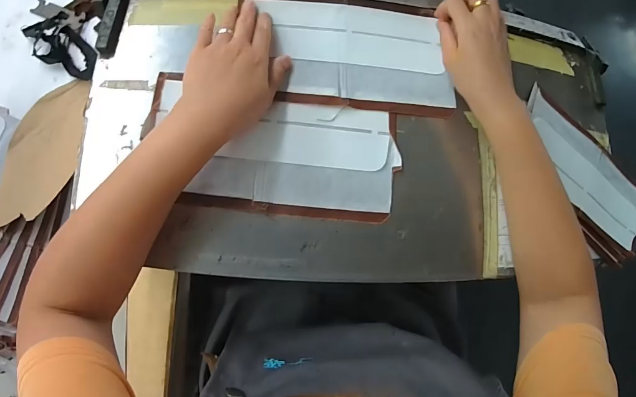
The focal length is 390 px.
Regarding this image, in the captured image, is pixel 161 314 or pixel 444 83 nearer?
pixel 444 83

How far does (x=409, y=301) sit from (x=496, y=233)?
0.634 ft

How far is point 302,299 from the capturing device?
0.483 meters

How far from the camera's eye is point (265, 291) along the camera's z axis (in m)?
0.484

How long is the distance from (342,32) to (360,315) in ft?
1.117

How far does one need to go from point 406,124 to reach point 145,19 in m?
0.289

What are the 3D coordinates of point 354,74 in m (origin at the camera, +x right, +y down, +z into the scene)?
(0.038, -0.120, 0.361)

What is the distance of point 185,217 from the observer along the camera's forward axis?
324 mm

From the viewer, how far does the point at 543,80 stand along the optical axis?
39.8cm

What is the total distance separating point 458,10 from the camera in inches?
12.56

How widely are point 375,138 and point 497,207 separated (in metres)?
0.148

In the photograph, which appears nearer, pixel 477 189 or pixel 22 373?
pixel 22 373

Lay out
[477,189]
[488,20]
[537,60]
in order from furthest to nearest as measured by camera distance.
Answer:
[537,60]
[477,189]
[488,20]

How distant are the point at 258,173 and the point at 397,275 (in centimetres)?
15.7

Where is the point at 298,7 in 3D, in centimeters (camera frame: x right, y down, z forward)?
(-1.6, -19.5, 35.9)

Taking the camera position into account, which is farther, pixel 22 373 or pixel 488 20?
pixel 488 20

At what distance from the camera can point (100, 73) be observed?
32.7 cm

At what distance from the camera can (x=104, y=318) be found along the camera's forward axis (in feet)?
0.893

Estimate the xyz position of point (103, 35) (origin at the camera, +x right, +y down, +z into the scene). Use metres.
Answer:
(-0.216, -0.164, 0.320)

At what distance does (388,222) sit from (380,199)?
0.022 metres

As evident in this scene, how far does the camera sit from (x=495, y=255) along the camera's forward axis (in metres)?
0.361

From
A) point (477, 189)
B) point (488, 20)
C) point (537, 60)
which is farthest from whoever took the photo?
point (537, 60)

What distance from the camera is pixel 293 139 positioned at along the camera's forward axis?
34.2 cm
